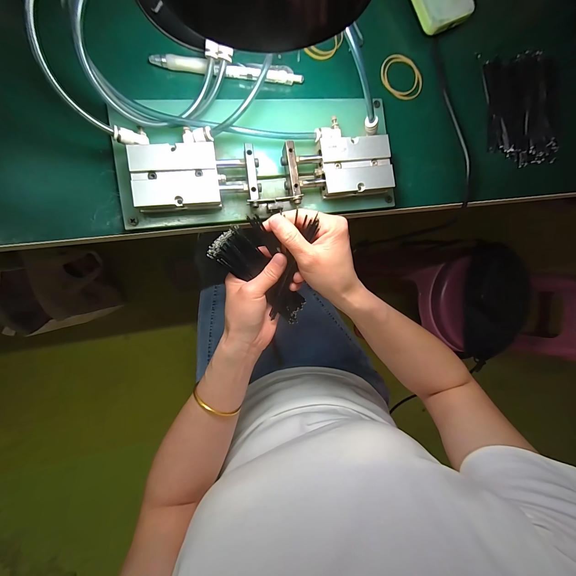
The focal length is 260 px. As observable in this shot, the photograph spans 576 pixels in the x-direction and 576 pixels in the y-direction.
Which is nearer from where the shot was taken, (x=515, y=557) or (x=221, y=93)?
(x=515, y=557)

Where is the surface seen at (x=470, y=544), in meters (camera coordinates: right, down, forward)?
(0.111, 0.155, 0.155)

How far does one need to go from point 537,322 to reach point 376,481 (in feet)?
4.707

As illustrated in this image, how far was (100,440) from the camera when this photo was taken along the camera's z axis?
43.44 inches

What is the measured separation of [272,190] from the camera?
26.4 centimetres

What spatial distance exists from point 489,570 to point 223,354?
0.778ft

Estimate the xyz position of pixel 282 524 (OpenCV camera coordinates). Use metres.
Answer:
(-0.004, 0.169, 0.183)

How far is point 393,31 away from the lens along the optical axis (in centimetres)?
29.7

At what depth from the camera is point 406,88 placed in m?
0.299

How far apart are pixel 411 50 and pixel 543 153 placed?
20.7 cm

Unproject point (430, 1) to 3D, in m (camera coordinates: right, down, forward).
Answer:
(0.156, -0.315, 0.282)

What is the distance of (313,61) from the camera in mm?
282

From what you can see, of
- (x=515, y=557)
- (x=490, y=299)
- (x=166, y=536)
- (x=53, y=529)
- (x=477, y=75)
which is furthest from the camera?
(x=53, y=529)

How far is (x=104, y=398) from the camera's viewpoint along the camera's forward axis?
114.6 cm

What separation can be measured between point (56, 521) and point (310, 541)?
138.8cm

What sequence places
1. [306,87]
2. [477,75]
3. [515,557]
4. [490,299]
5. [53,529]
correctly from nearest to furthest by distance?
[515,557] < [306,87] < [477,75] < [490,299] < [53,529]

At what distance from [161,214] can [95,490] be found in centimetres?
138.0

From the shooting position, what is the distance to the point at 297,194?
0.251 meters

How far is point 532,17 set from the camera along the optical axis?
1.097 feet

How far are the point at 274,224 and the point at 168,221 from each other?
10.3 cm

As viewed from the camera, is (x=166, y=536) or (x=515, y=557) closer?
(x=515, y=557)

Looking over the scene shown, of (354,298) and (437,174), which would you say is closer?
(354,298)

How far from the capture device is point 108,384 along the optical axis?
1163 mm
